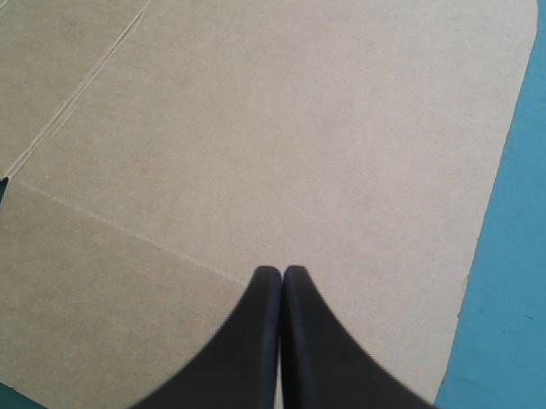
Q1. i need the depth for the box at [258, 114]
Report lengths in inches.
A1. 12.6 inches.

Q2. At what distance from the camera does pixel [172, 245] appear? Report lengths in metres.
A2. 0.280 metres.

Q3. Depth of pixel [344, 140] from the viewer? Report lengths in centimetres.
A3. 31.5 centimetres.

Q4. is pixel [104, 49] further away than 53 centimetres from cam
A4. No.

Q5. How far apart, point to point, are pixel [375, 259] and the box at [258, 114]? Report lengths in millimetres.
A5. 125 millimetres.

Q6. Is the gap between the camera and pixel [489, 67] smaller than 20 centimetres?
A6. No.

